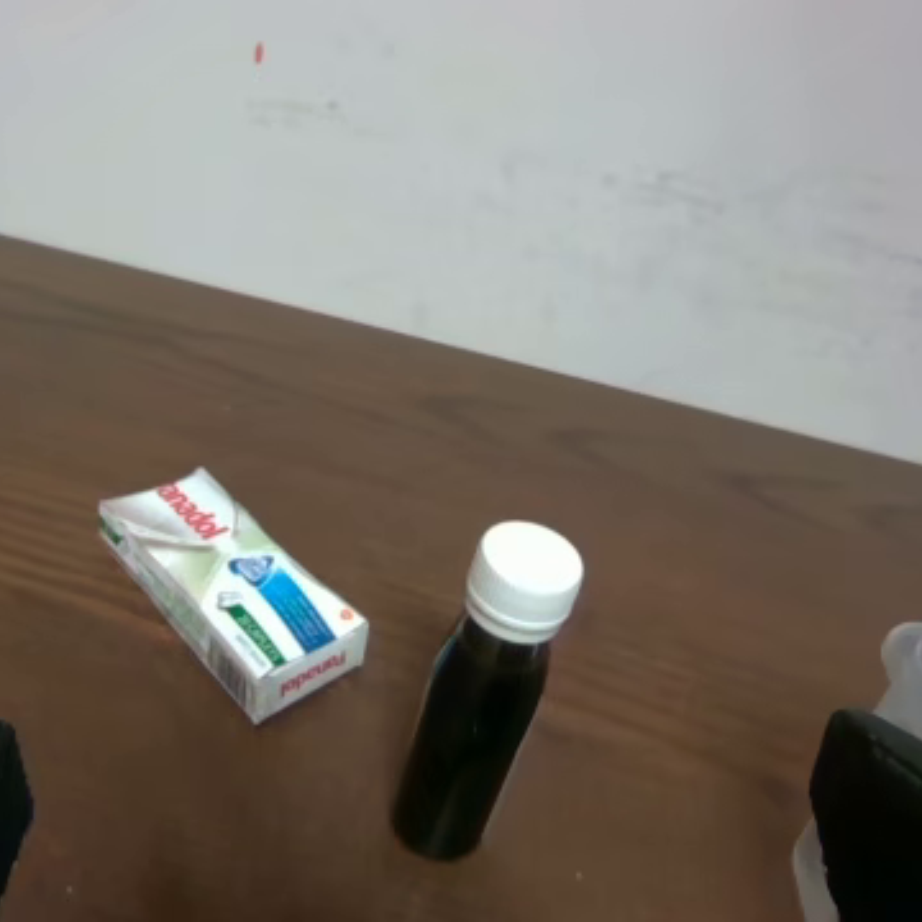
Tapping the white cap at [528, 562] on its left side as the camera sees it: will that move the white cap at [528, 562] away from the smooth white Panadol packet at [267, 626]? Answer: Yes
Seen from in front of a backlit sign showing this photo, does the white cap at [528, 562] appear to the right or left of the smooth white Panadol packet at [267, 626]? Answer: Right
